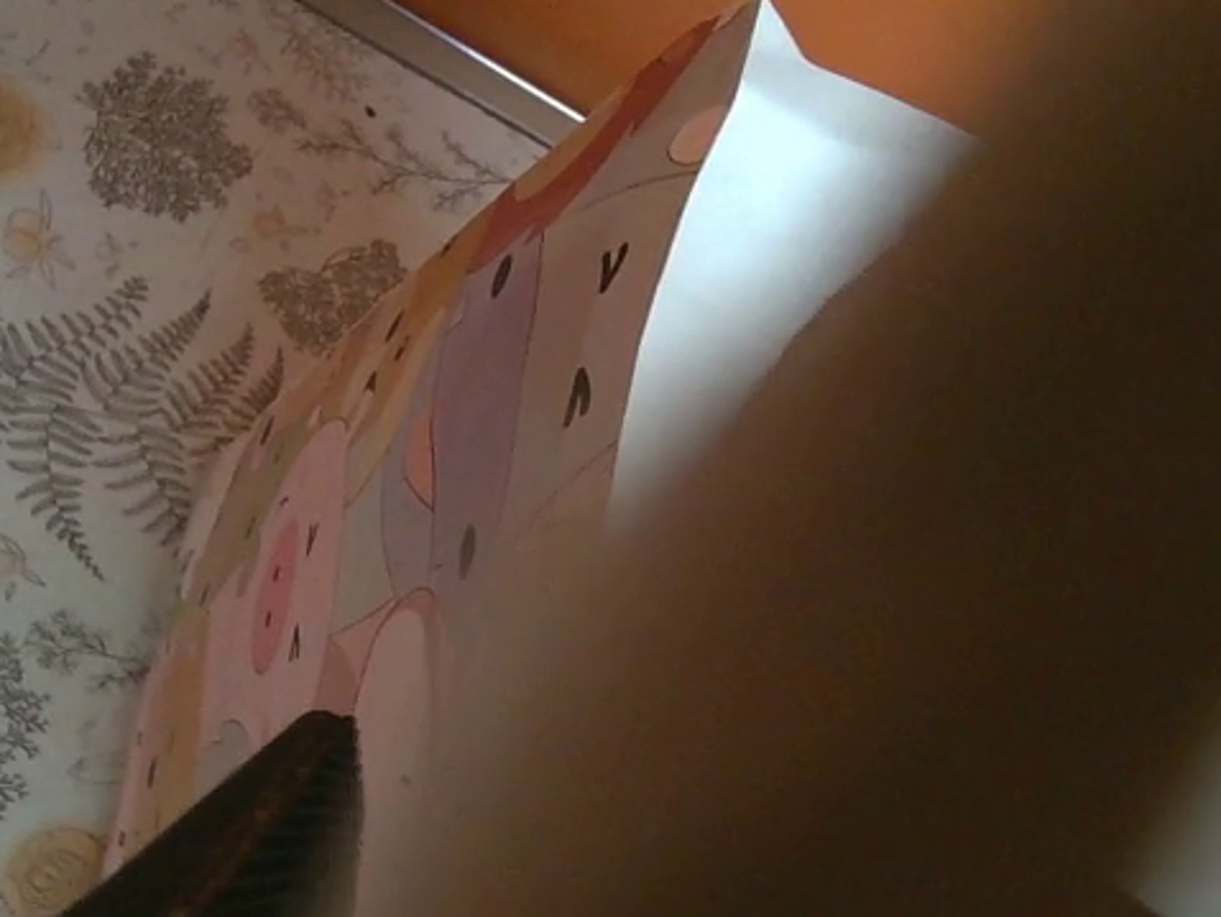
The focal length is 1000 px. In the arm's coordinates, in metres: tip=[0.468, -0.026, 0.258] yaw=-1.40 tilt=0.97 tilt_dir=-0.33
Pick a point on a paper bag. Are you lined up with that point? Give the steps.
Paper bag: pixel (530, 389)
Where the gripper would land if lowered straight down: (109, 769)
Offset right in the image: about 0.000 m
Offset up in the image: about 0.042 m
Image right, in the arm's axes = (cos(yaw), sin(yaw)) = (cos(-1.40), sin(-1.40)) = (0.170, -0.985)
Image up, in the arm's axes = (-sin(yaw), cos(yaw)) = (0.985, 0.170)
Move = offset right * image right + offset up * image up = 0.000 * (0.170, -0.985) + 0.042 * (0.985, 0.170) = (0.041, 0.007) m
Goal = tip + move = (0.468, -0.026) + (0.041, 0.007) = (0.509, -0.019) m
Distance to move = sqrt(0.041^2 + 0.007^2) = 0.042 m
Lined up (within 0.02 m)? 0.042 >= 0.02, so no
